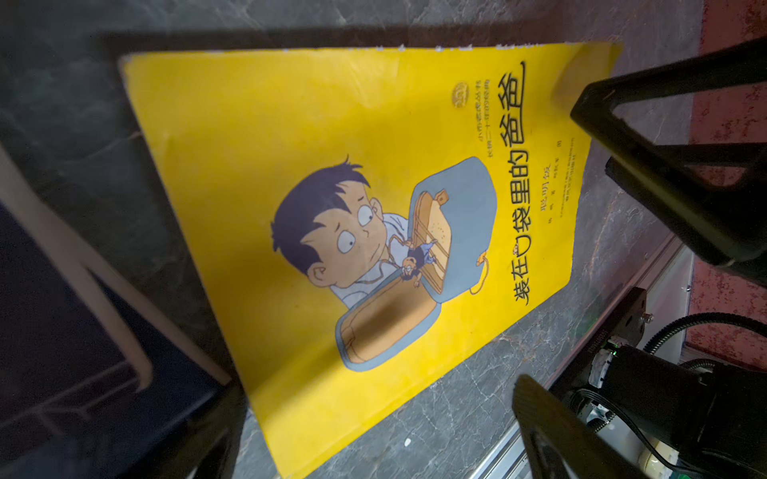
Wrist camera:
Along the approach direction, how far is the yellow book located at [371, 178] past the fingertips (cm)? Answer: 3.8 cm.
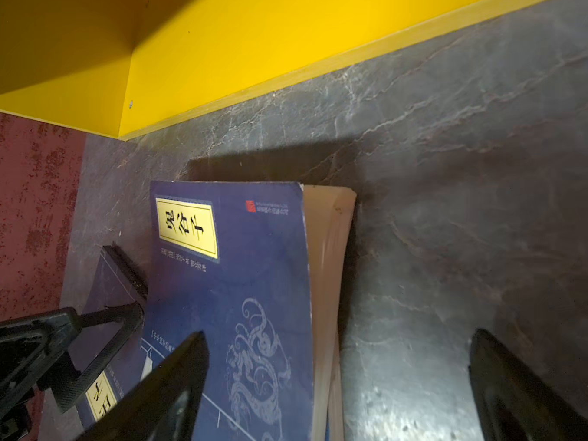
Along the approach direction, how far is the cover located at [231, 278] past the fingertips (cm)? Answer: 6.4 cm.
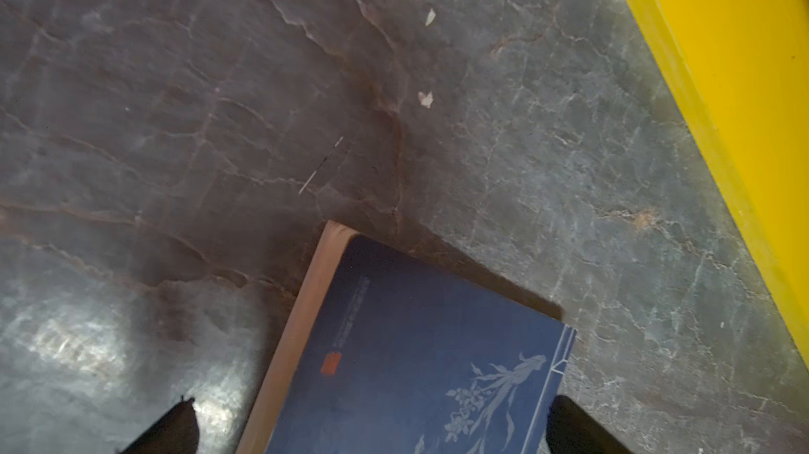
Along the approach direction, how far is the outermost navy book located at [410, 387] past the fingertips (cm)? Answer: 3.0 cm.
